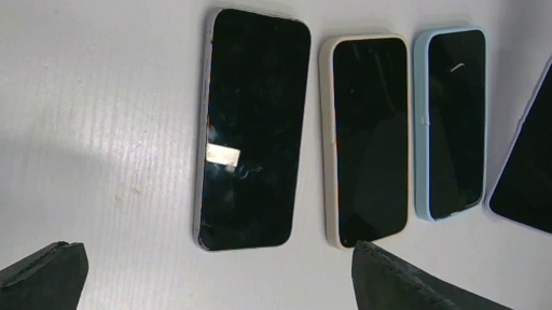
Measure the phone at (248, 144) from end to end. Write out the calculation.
Actual size: about 14.2 cm
Edge pixels: (238, 247), (261, 14)
Apparent size = sqrt((261 - 238)^2 + (247 - 14)^2) = 234 px
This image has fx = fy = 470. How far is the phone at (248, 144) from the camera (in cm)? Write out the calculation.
Depth = focal length * actual size / apparent size = 470 * 14.2 / 234 = 28.5 cm
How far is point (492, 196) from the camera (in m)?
0.402
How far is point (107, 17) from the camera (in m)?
0.243
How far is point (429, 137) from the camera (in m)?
0.358
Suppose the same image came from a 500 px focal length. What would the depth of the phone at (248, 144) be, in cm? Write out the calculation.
Depth = focal length * actual size / apparent size = 500 * 14.2 / 234 = 30.3 cm
